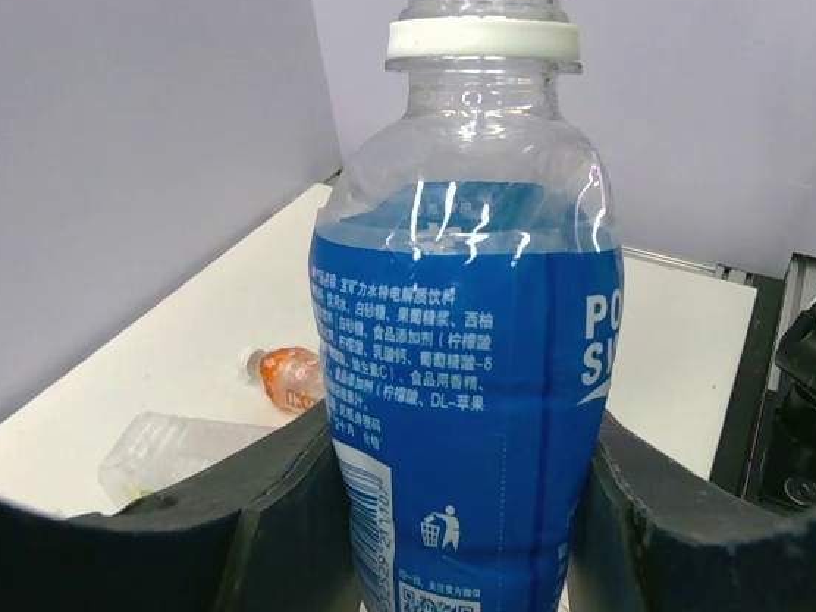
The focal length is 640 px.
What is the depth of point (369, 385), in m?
0.09
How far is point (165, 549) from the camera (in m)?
0.05
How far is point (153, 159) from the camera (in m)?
0.77
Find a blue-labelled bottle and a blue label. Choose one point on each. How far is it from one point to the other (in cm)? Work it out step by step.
Blue-labelled bottle: pixel (465, 273), depth: about 8.2 cm
Blue label: pixel (465, 336), depth: about 8.4 cm
Difference across the image: about 0.8 cm
Depth difference = 8.4 - 8.2 = 0.2 cm
Distance = sqrt(difference across the image^2 + depth difference^2) = sqrt(0.8^2 + 0.2^2) = 0.8 cm
